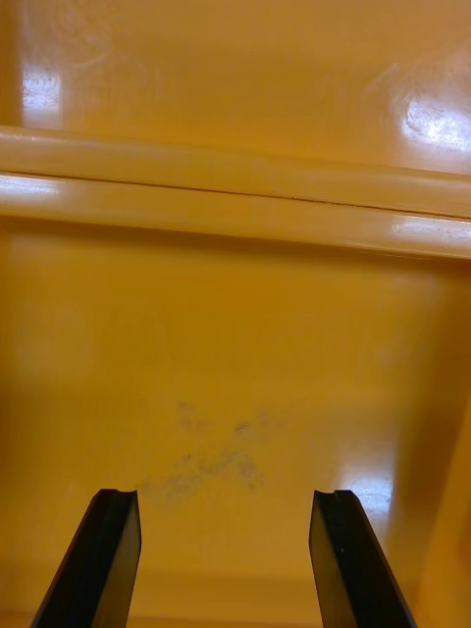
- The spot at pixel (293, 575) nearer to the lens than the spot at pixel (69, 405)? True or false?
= false
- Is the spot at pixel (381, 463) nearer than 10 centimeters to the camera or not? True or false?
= false
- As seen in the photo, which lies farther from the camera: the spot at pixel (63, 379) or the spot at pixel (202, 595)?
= spot at pixel (202, 595)
